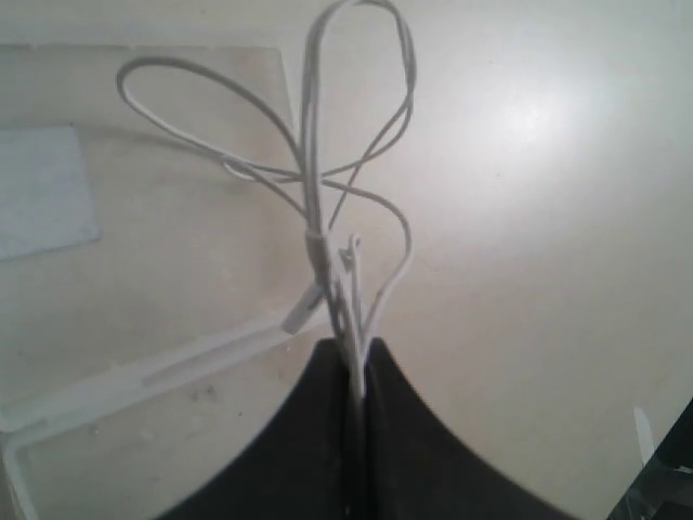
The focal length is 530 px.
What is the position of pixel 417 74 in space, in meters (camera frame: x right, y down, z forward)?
(0.032, -0.071, 0.235)

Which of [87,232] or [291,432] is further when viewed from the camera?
[87,232]

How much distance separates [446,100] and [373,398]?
187mm

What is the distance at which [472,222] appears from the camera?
0.256m

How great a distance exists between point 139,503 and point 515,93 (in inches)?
9.85

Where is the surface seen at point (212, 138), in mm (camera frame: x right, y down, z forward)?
(-42, -31, 170)

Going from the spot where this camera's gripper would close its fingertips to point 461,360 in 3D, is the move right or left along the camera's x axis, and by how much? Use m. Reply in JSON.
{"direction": "right", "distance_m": 0.052}

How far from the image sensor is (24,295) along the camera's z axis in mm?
135

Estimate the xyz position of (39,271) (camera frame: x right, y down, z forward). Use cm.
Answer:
(-7.8, 0.9, 13.8)

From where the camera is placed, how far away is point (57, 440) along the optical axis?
13.9cm

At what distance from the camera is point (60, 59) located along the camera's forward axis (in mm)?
143

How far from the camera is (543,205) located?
29.7 centimetres

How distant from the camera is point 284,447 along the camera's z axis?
0.245 ft

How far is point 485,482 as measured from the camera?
0.214ft

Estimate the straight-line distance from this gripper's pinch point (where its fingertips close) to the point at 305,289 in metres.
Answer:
0.072

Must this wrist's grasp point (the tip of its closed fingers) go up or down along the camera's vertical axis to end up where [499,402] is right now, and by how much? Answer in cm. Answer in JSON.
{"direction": "down", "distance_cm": 5.0}

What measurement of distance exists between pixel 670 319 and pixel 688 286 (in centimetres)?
4.6

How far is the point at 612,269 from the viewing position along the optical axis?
34.8cm

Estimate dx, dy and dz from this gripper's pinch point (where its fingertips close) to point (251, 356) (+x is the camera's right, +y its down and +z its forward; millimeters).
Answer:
(-32, 8, 56)

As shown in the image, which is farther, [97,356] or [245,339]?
[245,339]

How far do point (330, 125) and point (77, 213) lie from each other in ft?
0.313

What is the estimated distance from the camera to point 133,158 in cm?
15.4

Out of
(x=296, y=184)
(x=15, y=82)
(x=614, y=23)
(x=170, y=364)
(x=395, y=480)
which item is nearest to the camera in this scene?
(x=395, y=480)

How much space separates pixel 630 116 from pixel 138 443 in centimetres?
37.2

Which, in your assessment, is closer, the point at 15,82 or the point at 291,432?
the point at 291,432

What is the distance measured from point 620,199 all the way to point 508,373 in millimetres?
167

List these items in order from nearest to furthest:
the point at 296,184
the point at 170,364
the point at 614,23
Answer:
the point at 170,364 < the point at 296,184 < the point at 614,23
